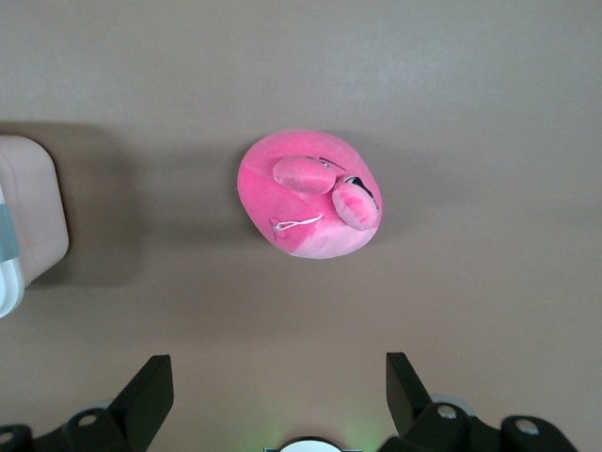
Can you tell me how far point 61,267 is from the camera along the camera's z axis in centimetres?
57.9

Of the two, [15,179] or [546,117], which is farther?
[546,117]

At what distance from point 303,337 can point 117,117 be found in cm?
43.5

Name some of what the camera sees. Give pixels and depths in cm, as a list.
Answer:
- box [30, 221]: 43.0 cm
- toy [309, 193]: 35.3 cm

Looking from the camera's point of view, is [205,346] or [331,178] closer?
[331,178]

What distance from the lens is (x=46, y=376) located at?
649 mm

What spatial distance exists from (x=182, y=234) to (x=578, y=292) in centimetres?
61.3

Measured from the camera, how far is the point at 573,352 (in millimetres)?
587

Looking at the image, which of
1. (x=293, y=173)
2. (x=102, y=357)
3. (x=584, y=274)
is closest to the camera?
(x=293, y=173)

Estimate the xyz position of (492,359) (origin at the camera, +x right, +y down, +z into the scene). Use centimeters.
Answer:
(31.3, 21.8, 59.8)

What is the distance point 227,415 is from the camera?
65.9cm

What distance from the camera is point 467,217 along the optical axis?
525 millimetres

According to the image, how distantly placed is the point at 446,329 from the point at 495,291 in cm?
9.6

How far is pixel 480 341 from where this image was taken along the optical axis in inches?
23.15

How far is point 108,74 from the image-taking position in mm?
487

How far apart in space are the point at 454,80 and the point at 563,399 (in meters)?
0.564

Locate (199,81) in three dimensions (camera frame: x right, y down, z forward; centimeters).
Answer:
(-13.8, -19.5, 48.4)

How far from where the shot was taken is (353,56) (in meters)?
0.466
